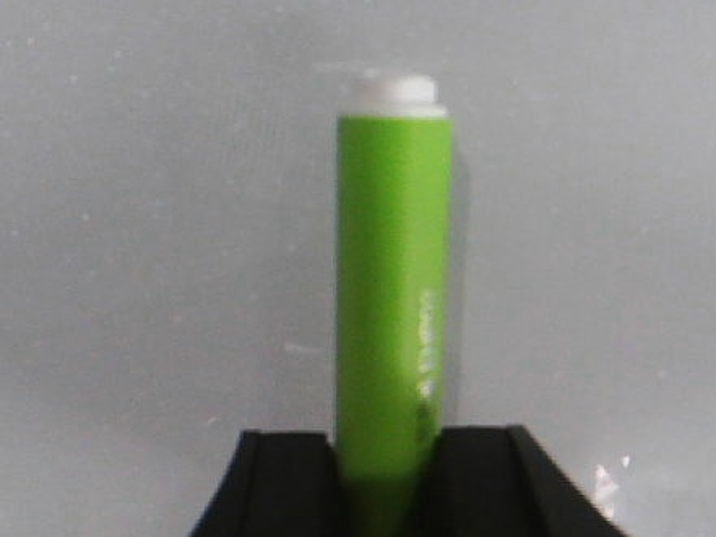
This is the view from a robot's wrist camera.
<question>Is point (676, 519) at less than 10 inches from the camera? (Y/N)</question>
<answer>Y</answer>
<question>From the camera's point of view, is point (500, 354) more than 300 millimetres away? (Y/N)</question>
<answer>N</answer>
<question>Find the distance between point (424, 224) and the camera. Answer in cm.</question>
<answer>~9.7 centimetres</answer>
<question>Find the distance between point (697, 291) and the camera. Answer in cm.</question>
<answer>~11.6 centimetres</answer>
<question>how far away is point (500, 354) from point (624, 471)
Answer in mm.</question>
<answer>~27 millimetres</answer>
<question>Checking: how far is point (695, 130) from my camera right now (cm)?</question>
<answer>~11.2 centimetres</answer>
